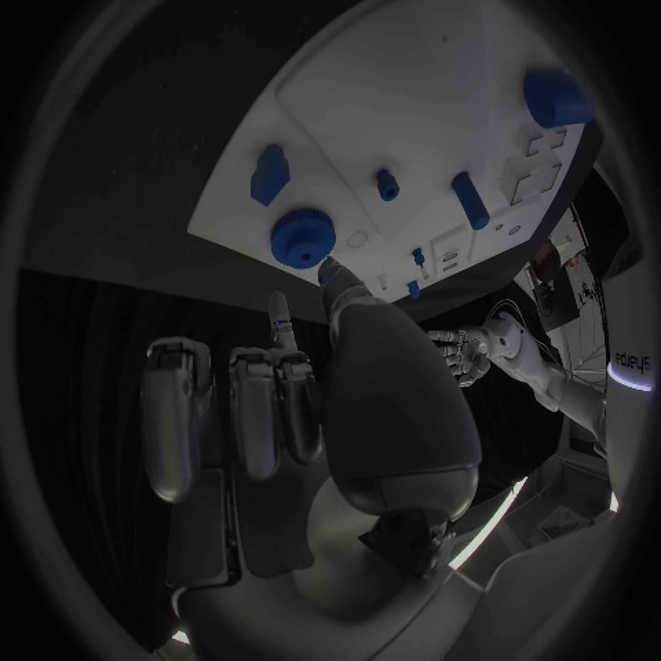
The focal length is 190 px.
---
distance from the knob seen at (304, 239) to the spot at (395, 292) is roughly 27 centimeters
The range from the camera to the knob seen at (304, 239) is 15 centimeters.
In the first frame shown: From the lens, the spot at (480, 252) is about 25 centimeters away.
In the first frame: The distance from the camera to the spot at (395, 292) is 36 centimeters.
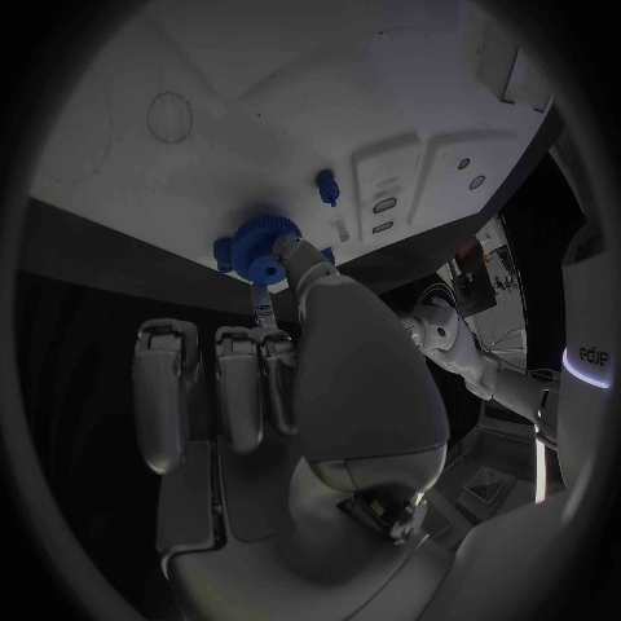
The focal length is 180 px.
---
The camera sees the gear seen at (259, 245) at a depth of 13 centimeters.
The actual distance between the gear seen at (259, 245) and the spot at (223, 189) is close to 4 centimeters.
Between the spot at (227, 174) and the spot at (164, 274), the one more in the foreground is the spot at (227, 174).
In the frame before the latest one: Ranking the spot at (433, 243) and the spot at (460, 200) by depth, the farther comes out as the spot at (433, 243).
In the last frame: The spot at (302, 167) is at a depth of 10 centimeters.
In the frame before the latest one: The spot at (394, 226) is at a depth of 16 centimeters.
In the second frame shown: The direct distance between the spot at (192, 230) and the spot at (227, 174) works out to 5 centimeters.
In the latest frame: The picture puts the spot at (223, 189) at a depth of 10 centimeters.
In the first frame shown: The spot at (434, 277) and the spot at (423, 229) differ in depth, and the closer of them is the spot at (423, 229).
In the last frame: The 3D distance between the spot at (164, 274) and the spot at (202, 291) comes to 7 centimeters.
